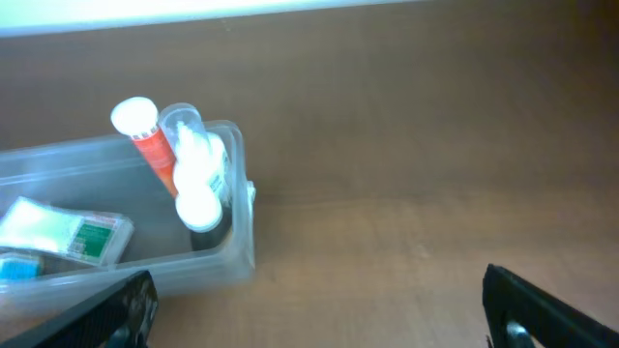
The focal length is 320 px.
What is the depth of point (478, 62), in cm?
47.4
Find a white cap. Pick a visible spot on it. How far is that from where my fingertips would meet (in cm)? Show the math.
Where the fingertips would meet: pixel (305, 288), depth ~ 9.5 cm
White cap: pixel (133, 112), depth ~ 25.2 cm
Forward = object depth - fingertip depth = 25.2 - 9.5 = 15.7 cm
Right of the fingertips ~ -13.9 cm
Down from the fingertips ~ -8.4 cm
Distance = sqrt(forward**2 + right**2 + down**2) = sqrt(15.7**2 + (-13.9)**2 + (-8.4)**2) = 22.6 cm
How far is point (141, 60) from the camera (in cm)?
53.2
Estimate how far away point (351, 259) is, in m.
0.317
